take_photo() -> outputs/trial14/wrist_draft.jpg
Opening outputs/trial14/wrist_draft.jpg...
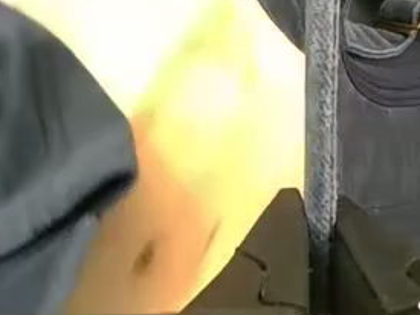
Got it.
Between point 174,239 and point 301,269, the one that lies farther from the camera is point 174,239.
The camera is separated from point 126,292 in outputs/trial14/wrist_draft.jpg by 27 centimeters.
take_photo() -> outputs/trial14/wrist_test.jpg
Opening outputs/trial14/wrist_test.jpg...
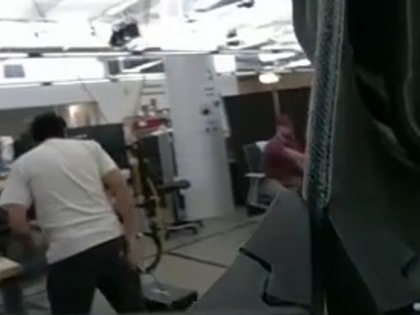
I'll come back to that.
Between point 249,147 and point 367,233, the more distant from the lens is point 249,147.
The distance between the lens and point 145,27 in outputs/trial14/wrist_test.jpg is 543 centimeters.
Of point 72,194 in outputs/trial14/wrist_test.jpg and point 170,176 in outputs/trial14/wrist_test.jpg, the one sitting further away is point 170,176 in outputs/trial14/wrist_test.jpg.
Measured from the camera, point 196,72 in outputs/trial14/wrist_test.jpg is 550 centimeters away.
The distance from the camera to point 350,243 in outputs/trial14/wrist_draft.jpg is 8 centimeters.
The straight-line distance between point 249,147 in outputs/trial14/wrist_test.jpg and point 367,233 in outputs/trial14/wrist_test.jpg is 524 centimeters.
